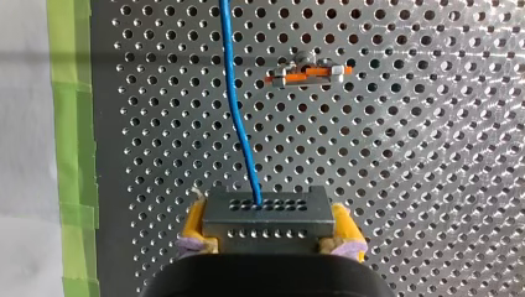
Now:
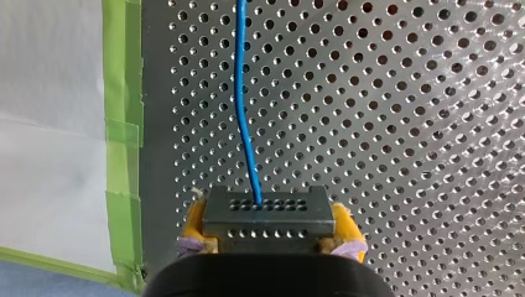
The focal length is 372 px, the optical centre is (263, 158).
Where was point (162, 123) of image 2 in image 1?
[118, 202]
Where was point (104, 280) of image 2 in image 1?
out of view
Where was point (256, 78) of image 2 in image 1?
[208, 153]
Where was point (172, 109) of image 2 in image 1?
[127, 189]
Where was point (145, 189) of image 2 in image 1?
[103, 271]
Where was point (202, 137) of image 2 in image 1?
[159, 214]
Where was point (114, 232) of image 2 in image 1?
out of view
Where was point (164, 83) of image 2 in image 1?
[117, 164]
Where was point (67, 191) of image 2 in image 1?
[21, 279]
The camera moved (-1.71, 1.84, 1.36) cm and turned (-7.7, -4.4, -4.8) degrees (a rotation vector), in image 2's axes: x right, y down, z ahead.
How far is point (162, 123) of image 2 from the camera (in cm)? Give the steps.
In image 1: (118, 202)
Lens distortion: small
Corrected for the turn = (118, 202) rotated by (7.7, 4.4, 4.8) degrees = (150, 141)
Shift in y = 141 - 123 = 18 px
Pixels from centre = 141 - 158 = -17 px
Depth = (focal length * move down - pixels from centre * move ahead) / shift = (372 * 1.84 - (-17) * 1.36) / 18 = (684.48 - (-23.12)) / 18 = 707.6 / 18 = 39.3 cm
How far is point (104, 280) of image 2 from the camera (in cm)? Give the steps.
In image 1: out of view, so can't triangulate
Depth by eye: about 50.9 cm
